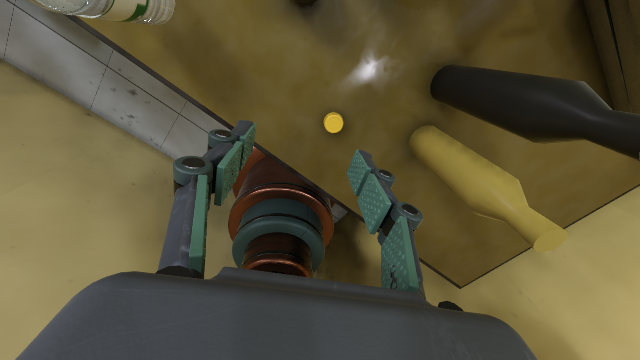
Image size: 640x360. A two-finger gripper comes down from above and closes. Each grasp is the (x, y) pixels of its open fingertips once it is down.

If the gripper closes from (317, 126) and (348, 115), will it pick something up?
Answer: Yes

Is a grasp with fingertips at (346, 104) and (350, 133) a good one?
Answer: No

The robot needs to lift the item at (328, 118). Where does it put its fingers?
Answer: [[318, 127], [348, 115]]

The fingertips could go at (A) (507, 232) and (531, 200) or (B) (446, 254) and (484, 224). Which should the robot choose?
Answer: A

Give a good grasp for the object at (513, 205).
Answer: [[495, 231], [542, 197]]

